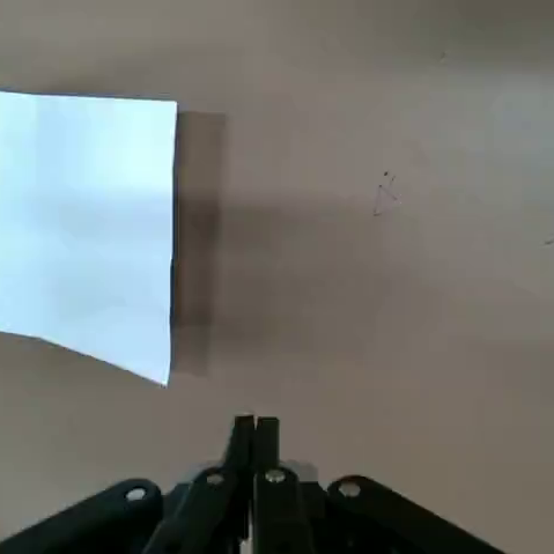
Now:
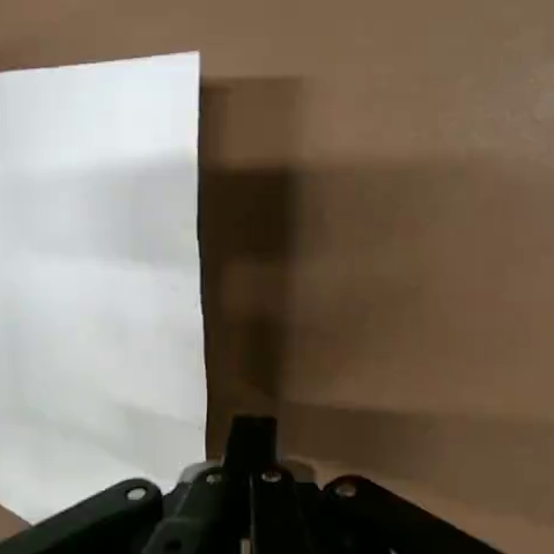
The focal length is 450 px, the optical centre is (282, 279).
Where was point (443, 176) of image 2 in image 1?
[281, 160]
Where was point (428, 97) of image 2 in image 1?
[276, 127]
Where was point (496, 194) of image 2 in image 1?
[301, 168]
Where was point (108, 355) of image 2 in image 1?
[121, 244]
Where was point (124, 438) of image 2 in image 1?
[126, 291]
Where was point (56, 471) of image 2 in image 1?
[82, 315]
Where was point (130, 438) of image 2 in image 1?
[130, 290]
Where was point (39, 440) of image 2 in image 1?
[73, 297]
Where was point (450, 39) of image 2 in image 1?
[284, 105]
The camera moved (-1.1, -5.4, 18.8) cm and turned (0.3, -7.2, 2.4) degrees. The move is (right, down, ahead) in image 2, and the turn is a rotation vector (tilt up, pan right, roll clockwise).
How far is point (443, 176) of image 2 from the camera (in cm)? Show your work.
Match in image 1: (281, 160)
Lens distortion: small
Without the rotation = (281, 160) rotated by (-0.3, 7.2, -2.4) degrees = (333, 161)
Shift in x = 333 - 443 = -110 px
Pixels from centre = 333 - 282 = 51 px
Depth = (focal length · move right - pixels from centre · move ahead) / shift = (450 · (-1.1) - 51 · 18.8) / (-110) = (-495 - 958.8) / (-110) = -1453.8 / (-110) = 13.2 cm
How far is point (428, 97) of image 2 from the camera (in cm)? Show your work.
Match in image 1: (276, 127)
Lens distortion: small
Without the rotation = (276, 127) rotated by (-0.3, 7.2, -2.4) degrees = (326, 128)
Shift in x = 326 - 428 = -102 px
Pixels from centre = 326 - 282 = 44 px
Depth = (focal length · move right - pixels from centre · move ahead) / shift = (450 · (-1.1) - 44 · 18.8) / (-102) = (-495 - 827.2) / (-102) = -1322.2 / (-102) = 13.0 cm
